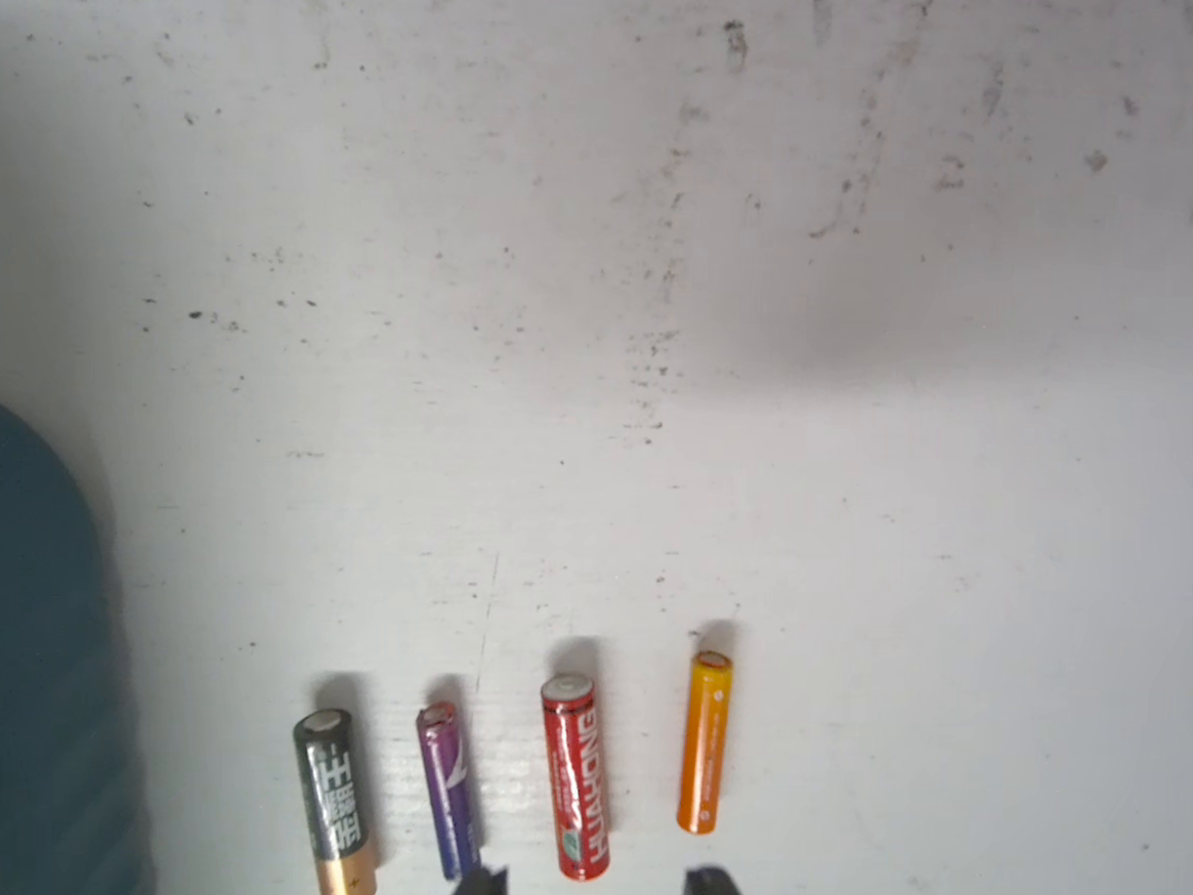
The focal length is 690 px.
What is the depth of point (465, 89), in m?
0.145
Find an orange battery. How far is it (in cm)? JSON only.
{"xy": [710, 694], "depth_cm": 16.6}
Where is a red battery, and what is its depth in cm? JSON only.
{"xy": [572, 737], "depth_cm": 16.5}
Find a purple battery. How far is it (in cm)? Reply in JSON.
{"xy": [443, 751], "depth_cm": 17.0}
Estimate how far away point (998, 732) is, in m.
0.178
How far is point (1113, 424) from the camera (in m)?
0.160
